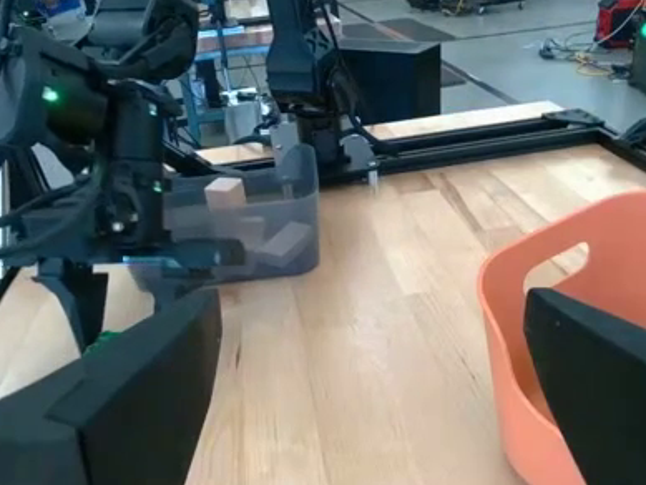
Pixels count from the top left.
depth of the point at <384, 480> (millimetres)	317
depth of the point at <552, 68> (millimetres)	3665
depth of the point at <613, 450> (millimetres)	81
